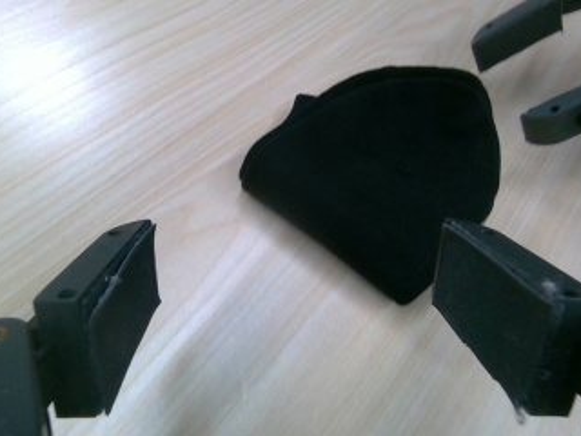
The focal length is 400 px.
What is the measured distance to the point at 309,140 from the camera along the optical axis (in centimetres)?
16.8

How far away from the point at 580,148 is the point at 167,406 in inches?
9.39

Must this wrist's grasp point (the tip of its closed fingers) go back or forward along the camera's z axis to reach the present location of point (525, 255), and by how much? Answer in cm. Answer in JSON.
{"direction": "back", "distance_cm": 3.2}

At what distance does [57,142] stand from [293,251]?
122 mm

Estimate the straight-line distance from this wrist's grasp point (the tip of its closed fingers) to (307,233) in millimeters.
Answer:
55

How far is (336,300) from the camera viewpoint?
0.511 ft

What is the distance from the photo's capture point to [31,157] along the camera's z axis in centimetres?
17.0

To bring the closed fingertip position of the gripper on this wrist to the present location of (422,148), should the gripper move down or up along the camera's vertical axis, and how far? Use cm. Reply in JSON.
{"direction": "up", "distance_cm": 3.7}

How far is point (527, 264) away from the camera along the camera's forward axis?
7.8 cm

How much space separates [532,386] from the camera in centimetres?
7.2

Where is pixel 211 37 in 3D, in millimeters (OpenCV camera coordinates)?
(-48, -108, 232)

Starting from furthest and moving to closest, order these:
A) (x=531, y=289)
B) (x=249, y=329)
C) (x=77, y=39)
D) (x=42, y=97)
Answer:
(x=77, y=39) → (x=42, y=97) → (x=249, y=329) → (x=531, y=289)

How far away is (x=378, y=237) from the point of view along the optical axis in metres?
0.155

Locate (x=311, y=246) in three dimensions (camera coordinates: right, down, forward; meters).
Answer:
(0.008, 0.012, 0.167)

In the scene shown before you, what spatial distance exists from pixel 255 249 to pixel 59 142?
10.7 cm

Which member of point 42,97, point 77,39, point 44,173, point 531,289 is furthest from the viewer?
point 77,39

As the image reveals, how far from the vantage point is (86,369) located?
0.212 feet

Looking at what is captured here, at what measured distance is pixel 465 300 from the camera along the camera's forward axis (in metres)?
0.089

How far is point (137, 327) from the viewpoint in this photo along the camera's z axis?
0.084 meters

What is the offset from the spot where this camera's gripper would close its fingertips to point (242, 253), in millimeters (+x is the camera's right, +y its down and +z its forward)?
(-20, 7, 47)

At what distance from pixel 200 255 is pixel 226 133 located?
0.068 metres

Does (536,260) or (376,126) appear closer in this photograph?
(536,260)

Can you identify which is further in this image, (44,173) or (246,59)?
(246,59)

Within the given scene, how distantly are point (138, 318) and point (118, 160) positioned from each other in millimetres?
113

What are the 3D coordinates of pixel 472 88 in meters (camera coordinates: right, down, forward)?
(0.076, -0.054, 0.171)

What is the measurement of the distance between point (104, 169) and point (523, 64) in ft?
0.840
